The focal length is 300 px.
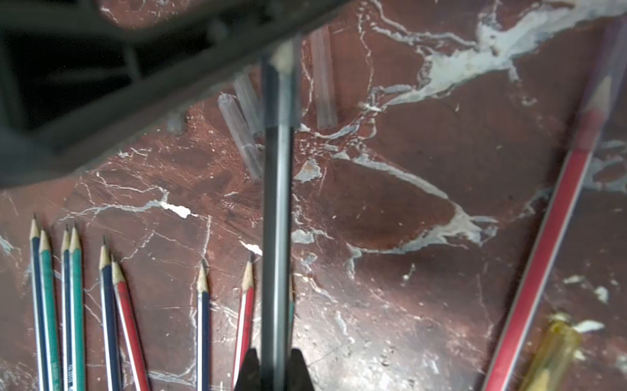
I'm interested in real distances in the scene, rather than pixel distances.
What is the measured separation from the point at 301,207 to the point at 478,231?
3.12 inches

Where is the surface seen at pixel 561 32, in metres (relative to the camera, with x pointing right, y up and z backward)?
(0.098, 0.062, -0.138)

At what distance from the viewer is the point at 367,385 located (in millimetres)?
155

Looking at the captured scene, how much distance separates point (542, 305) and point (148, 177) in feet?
0.68

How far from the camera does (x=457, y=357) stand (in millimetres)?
147

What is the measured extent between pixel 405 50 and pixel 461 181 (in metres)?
0.06

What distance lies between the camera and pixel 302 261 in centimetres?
15.9

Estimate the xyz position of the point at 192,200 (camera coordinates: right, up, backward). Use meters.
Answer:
(-0.072, -0.003, -0.171)

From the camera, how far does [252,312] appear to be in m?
0.17

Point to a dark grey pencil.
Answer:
(276,214)

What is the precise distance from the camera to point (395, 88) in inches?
5.87

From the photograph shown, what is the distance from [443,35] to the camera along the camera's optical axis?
14.5 centimetres

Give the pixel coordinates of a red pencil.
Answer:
(540, 271)

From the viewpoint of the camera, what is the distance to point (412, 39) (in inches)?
5.80

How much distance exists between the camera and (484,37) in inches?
5.61

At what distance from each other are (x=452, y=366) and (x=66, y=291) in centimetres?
23.1

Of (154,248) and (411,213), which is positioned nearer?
(411,213)

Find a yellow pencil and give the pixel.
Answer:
(535, 388)

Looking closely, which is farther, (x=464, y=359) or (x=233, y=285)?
(x=233, y=285)
